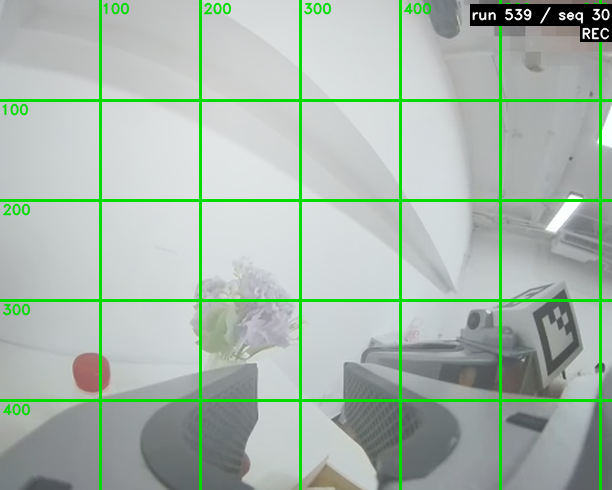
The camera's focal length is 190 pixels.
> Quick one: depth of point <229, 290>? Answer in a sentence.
In this image, the depth of point <229, 290> is roughly 188mm.
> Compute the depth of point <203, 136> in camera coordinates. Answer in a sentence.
Along the camera's viewing axis, point <203, 136> is 386mm out.
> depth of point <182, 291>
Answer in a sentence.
From the lens, point <182, 291> is about 397mm away.
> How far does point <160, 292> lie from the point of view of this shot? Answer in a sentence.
The distance from the camera to point <160, 292> comes out to 363mm.
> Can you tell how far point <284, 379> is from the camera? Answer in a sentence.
The picture puts point <284, 379> at a depth of 500mm.
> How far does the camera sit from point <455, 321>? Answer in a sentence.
Judging by eye, point <455, 321> is 3177mm from the camera.
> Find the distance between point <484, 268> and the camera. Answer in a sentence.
Point <484, 268> lies at roughly 3082mm from the camera.
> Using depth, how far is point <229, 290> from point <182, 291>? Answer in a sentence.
Point <229, 290> and point <182, 291> sit about 299mm from each other.
